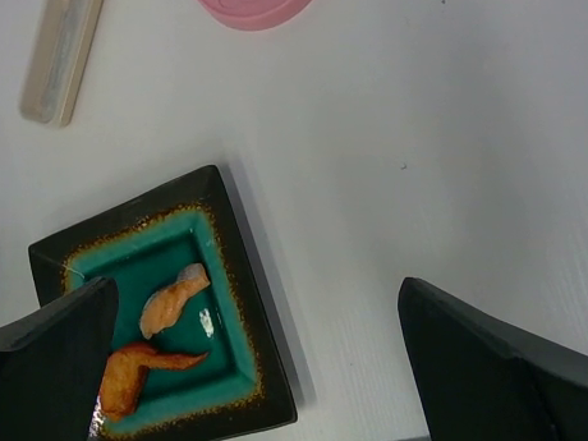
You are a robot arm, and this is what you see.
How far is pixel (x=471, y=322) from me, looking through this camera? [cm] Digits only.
10.7

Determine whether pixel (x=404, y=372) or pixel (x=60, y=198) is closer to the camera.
pixel (x=404, y=372)

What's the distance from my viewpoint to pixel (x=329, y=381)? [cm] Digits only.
37.5

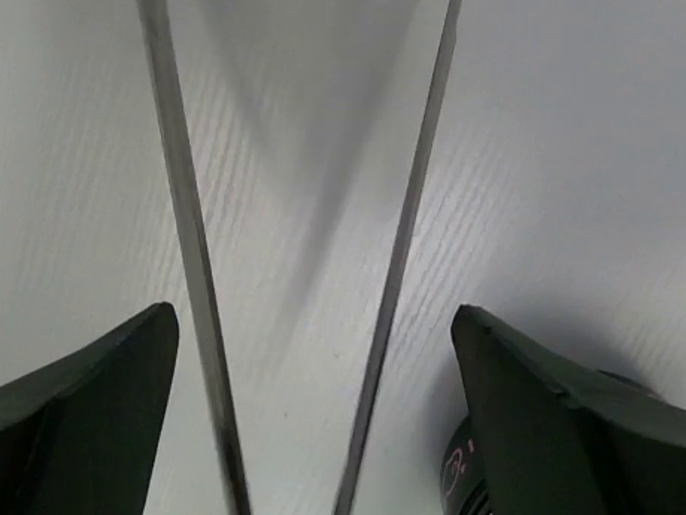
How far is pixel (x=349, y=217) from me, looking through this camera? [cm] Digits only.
24.6

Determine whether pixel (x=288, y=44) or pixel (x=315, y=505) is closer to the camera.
pixel (x=288, y=44)

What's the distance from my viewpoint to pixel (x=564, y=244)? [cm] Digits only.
24.9

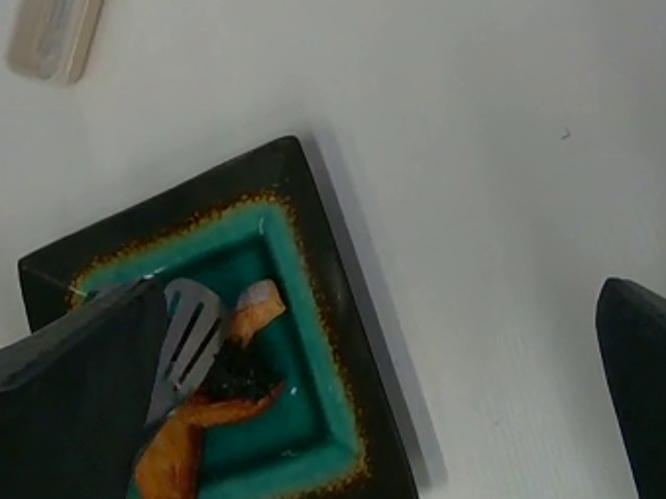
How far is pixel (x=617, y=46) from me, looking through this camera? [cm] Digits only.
36.6

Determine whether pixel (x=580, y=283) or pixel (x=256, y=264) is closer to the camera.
pixel (x=580, y=283)

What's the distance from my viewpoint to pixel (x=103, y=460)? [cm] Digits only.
12.3

